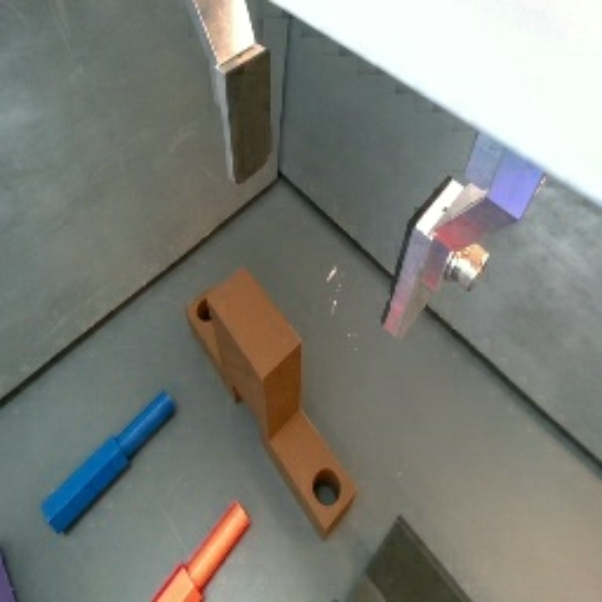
### How far from the camera would you say the blue peg near (x=111, y=459) is? Roughly is fine.
27 cm

### Is the red peg near (x=212, y=553) more distant from the camera than 17 cm? Return a boolean.
true

### Along the viewing direction, how far away is the spot at pixel (x=349, y=471)? Roughly is fine.
29 cm

### Note to self: check how much farther the spot at pixel (x=203, y=102) is from the camera than the spot at pixel (x=586, y=544). Roughly is fine.
12 cm

### Camera distance of the spot at pixel (x=271, y=297)? Roughly is fine.
36 cm

### What's the camera depth reading for the spot at pixel (x=358, y=292)? Roughly is fine.
37 cm

### Give me the depth of the spot at pixel (x=306, y=262). Roughly is fine.
39 cm

### How far apart are the red peg near (x=212, y=553) and the blue peg near (x=111, y=459) in real space, point to point? Roughly is fine.
9 cm

